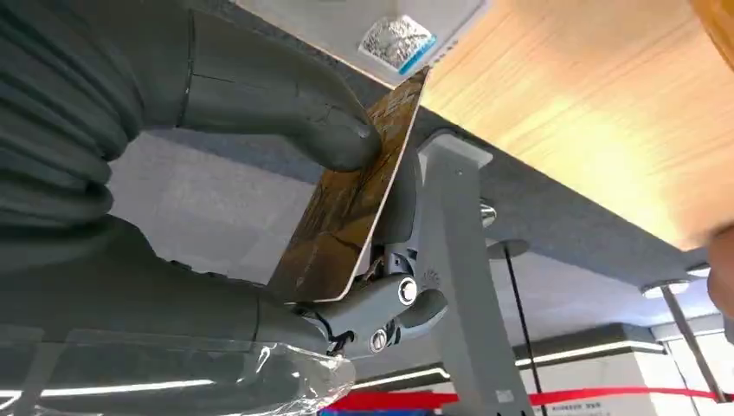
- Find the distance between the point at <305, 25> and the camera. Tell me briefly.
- Estimated at 14.0 centimeters.
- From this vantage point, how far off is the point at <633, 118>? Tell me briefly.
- Close to 24.3 centimeters.
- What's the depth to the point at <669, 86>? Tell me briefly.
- Around 22.1 centimeters.
